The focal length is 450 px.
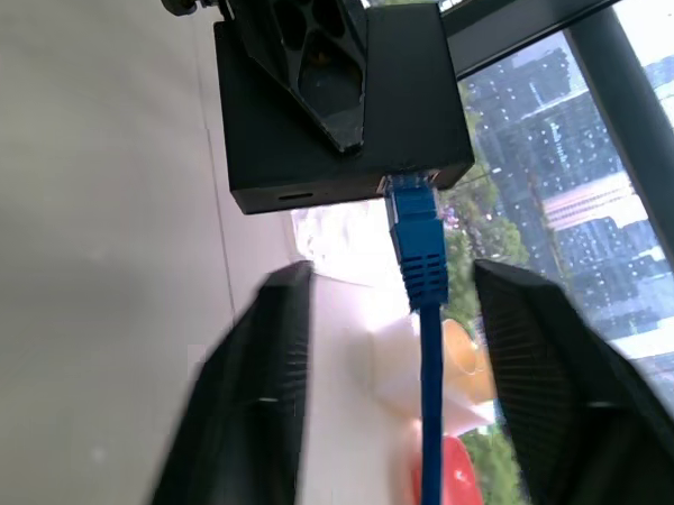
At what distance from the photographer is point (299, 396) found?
76mm

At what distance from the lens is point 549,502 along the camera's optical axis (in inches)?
2.77

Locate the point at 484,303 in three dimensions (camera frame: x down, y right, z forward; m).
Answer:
(0.011, 0.031, 0.094)

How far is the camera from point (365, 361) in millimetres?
479

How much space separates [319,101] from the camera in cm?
10.5

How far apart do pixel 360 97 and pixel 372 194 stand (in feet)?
0.086

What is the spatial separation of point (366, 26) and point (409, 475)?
467 millimetres

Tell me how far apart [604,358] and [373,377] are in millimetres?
434

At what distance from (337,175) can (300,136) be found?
0.013 metres

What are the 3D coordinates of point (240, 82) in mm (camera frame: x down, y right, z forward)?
(-43, -24, 111)

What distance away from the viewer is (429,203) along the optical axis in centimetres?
10.9

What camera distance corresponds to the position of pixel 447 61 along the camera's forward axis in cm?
12.6

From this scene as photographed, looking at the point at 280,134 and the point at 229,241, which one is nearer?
the point at 280,134

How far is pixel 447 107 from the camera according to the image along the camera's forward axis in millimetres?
118

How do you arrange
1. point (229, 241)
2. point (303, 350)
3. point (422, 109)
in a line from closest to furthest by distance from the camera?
point (303, 350), point (422, 109), point (229, 241)

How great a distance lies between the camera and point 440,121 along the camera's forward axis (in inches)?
4.59

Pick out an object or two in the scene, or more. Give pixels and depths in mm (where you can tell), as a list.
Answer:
- small black box [413, 103]: 115 mm
- still-plugged blue Ethernet cable [422, 266]
